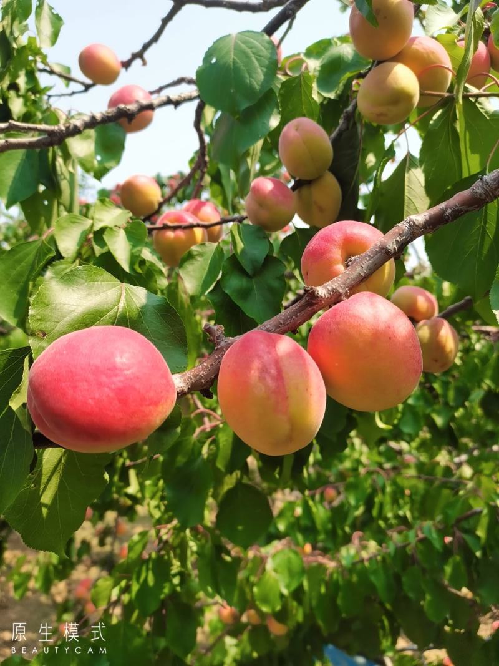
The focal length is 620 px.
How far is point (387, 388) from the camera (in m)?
0.252
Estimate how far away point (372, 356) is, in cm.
24.4
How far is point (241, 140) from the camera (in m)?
0.384
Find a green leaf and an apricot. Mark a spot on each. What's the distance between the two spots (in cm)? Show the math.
Green leaf: at (102, 309), depth ≈ 26.5 cm
Apricot: at (100, 389), depth ≈ 21.4 cm
Difference in the image plane ≈ 3.2 cm
Depth difference = 26.5 − 21.4 = 5.1 cm
Straight-line distance = √(difference in the image plane² + depth difference²) = √(3.2² + 5.1²) = 6.0 cm
